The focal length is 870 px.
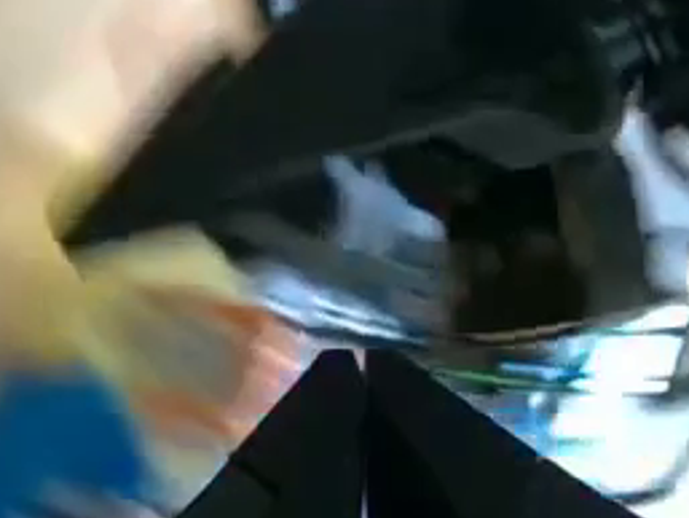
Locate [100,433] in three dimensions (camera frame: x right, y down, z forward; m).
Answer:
(-0.128, 0.091, 0.451)

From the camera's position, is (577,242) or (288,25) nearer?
(288,25)

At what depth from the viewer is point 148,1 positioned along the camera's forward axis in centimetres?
52.8

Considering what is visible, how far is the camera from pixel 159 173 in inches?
7.85

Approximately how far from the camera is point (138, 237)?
0.630ft

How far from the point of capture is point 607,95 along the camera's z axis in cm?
16.2

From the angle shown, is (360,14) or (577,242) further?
(577,242)

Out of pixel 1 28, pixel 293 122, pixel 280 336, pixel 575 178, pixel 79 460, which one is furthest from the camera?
pixel 280 336

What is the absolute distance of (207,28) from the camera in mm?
625

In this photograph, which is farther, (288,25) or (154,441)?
(154,441)

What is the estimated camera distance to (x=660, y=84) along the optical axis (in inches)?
6.72

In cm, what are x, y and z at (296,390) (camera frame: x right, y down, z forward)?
(-0.5, 1.4, 9.3)

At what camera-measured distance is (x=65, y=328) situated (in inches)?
16.92

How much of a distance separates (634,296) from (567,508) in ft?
0.56

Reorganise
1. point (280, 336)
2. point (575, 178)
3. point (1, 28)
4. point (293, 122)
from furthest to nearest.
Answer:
point (280, 336), point (1, 28), point (575, 178), point (293, 122)

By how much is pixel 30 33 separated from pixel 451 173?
0.890 ft

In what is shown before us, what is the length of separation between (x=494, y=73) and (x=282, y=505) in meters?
0.12

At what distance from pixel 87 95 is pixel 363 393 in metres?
0.43

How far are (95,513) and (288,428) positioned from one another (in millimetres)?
396

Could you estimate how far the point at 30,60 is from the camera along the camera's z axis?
1.376 ft

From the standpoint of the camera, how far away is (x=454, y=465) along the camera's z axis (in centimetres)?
7.5

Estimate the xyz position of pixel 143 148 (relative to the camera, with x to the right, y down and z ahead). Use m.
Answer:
(-0.047, -0.026, 0.201)

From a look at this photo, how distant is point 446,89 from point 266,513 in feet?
0.37
